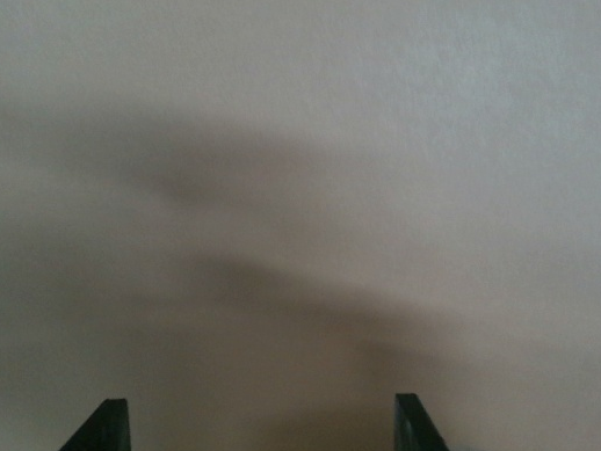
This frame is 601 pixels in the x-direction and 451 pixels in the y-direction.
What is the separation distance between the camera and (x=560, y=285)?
26.1 centimetres

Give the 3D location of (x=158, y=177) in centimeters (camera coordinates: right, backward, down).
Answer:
(-8.2, -25.8, -2.7)

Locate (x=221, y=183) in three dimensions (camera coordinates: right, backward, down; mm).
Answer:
(-45, -257, -24)

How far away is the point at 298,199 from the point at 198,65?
9.1cm

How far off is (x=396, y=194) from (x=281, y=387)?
14.3 cm

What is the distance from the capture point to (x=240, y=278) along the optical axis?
27.1 centimetres

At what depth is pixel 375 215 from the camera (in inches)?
10.12

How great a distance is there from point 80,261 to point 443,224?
8.60 inches

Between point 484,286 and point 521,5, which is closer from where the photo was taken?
point 521,5

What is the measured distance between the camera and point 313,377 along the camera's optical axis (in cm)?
28.4

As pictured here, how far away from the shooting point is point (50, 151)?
0.26 metres

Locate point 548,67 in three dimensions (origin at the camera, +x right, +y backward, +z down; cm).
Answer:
(12.8, -23.4, -8.1)

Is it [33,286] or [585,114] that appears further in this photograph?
[33,286]

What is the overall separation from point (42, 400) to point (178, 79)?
0.23 meters

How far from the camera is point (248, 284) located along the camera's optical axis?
0.890ft

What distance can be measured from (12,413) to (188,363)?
5.36 inches

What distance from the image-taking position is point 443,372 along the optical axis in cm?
27.8

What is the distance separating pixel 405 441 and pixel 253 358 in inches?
6.45

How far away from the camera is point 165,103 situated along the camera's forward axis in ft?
0.81

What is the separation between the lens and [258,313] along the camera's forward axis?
0.28 meters
